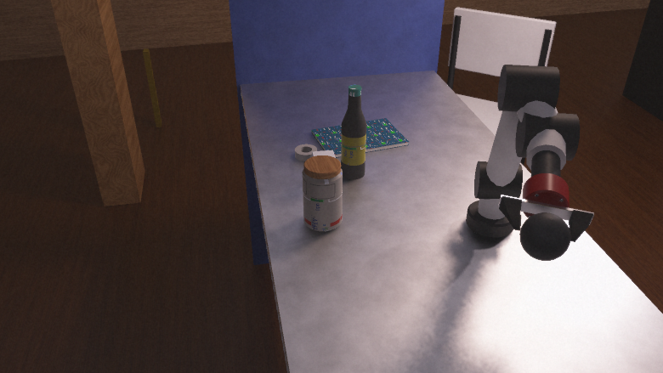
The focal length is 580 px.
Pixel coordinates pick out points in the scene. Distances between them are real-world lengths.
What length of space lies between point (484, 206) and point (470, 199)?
0.433ft

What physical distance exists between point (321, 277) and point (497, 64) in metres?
1.708

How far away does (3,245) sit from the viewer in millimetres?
2458

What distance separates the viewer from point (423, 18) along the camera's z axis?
1.932m

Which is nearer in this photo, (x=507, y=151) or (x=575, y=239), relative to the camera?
(x=575, y=239)

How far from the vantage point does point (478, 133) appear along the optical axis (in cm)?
163.2

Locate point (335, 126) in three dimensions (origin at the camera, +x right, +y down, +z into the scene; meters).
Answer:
(0.011, -0.172, 1.646)

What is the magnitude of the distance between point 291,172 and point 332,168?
0.293m

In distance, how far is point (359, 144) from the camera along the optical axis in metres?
1.374

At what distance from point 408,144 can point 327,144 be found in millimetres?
221

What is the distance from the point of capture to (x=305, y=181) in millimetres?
1190

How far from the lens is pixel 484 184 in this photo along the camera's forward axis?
1173 mm

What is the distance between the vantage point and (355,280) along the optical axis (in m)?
1.112

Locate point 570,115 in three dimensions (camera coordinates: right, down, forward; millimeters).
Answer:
(397, -118, 953)

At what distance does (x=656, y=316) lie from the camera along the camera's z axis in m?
1.031

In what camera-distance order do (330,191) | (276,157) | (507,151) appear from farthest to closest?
(276,157)
(330,191)
(507,151)

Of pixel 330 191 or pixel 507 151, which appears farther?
pixel 330 191

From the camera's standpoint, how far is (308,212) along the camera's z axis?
1227 mm

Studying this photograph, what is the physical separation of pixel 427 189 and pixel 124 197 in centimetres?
176.7

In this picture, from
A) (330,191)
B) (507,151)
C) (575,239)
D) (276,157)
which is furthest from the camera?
(276,157)

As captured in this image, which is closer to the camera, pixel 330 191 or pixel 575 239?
pixel 575 239

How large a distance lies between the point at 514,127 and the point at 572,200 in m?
1.927

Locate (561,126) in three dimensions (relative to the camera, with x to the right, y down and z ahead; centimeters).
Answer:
(37.4, -9.8, 93.5)
